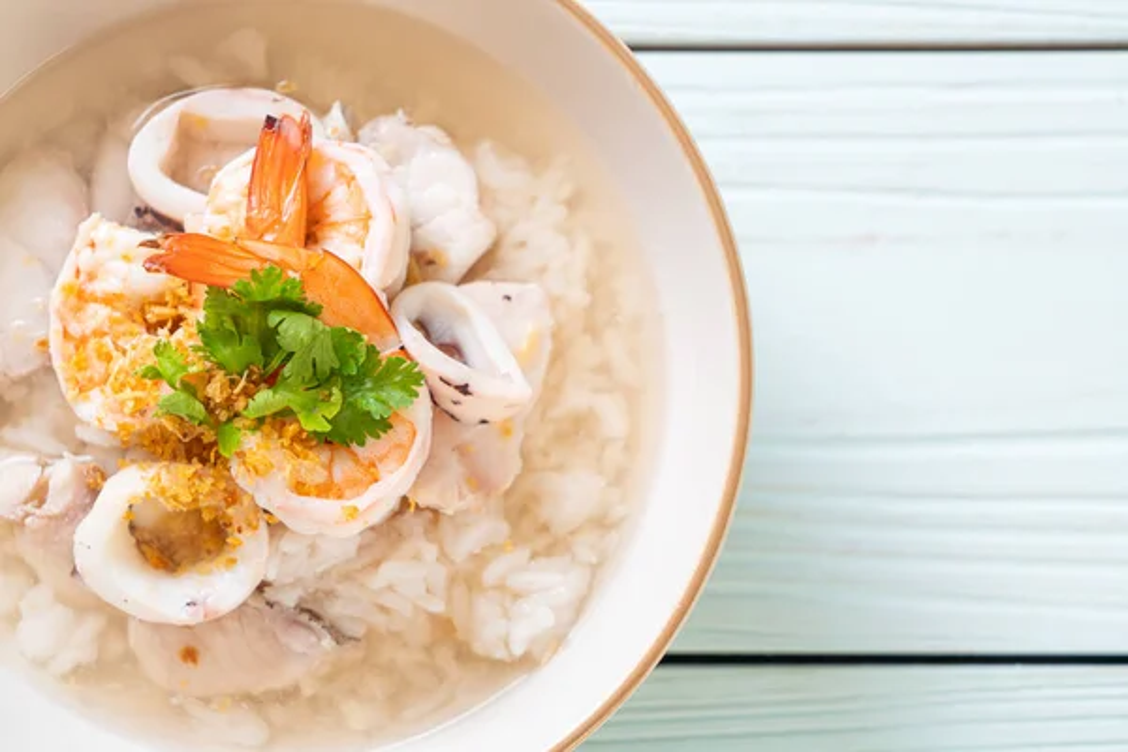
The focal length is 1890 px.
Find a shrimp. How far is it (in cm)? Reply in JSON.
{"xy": [307, 463], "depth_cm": 32.8}
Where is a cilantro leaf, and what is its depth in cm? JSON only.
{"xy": [250, 320], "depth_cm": 32.8}
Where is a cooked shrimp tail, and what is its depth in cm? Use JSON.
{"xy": [292, 260], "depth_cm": 33.1}
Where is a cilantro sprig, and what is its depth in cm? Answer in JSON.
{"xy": [288, 365], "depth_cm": 32.8}
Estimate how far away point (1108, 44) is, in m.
0.409
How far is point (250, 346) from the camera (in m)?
0.328
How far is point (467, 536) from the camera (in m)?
0.364
